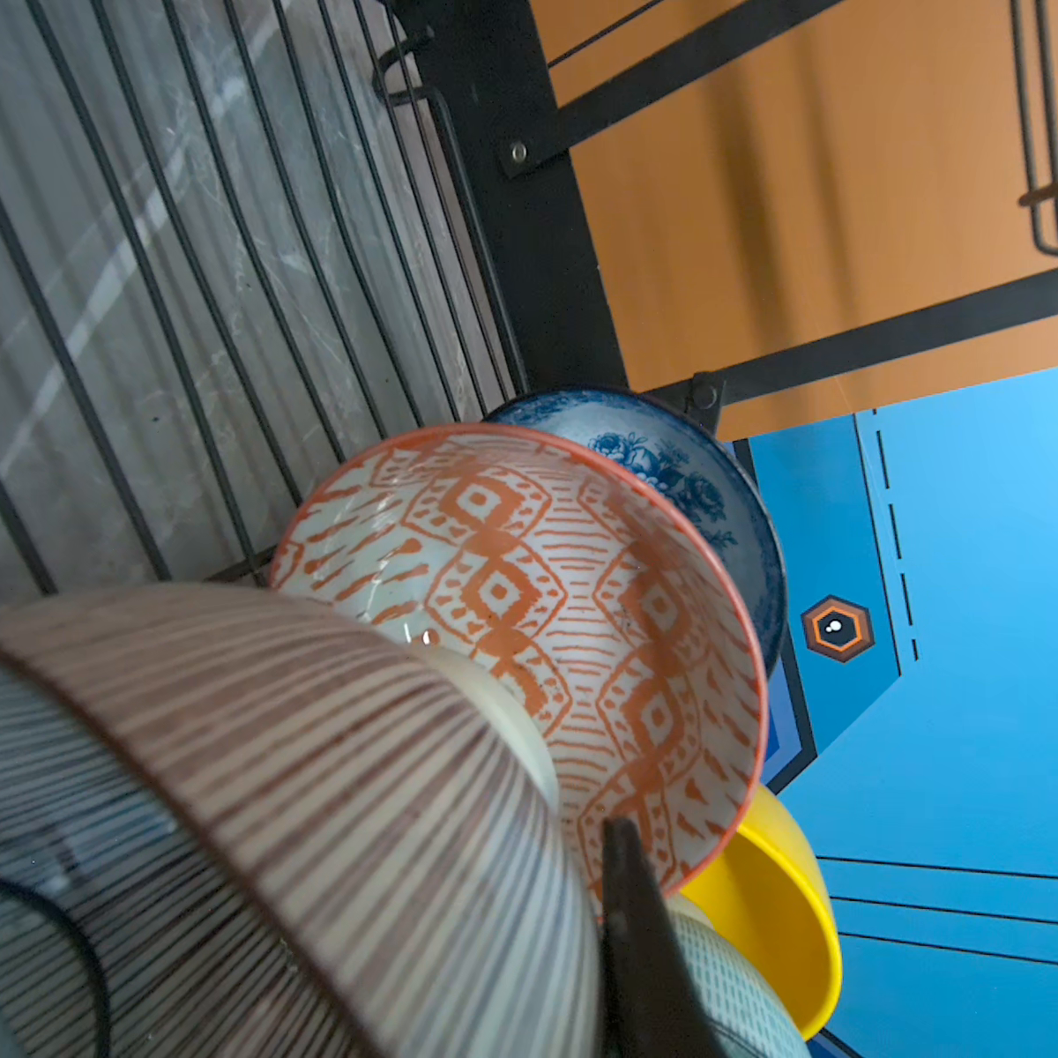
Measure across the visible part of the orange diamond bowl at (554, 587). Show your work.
True size ≈ 10.5 cm
Edges: (369, 449), (750, 806)
Size in the image = √((750 − 369)² + (806 − 449)²) = 522 px
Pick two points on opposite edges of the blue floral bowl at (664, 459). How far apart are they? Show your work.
True size ≈ 8.8 cm
Edges: (559, 390), (789, 599)
Size in the image = √((789 − 559)² + (599 − 390)²) = 311 px
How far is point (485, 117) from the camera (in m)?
0.224
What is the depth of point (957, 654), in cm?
38.2
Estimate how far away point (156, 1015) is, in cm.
10.5
